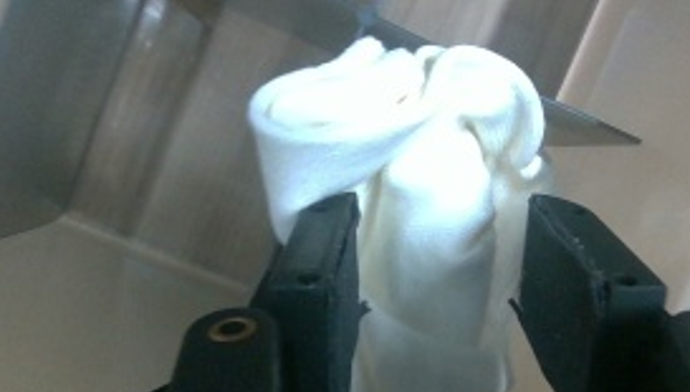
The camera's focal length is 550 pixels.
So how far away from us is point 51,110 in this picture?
Depth: 13.3 centimetres.
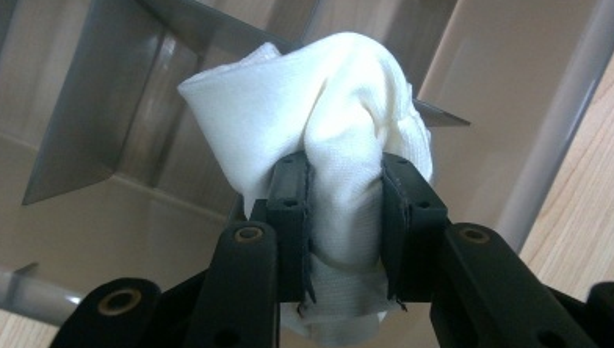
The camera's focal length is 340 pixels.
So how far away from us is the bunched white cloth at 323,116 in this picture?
Depth: 9.8 centimetres.
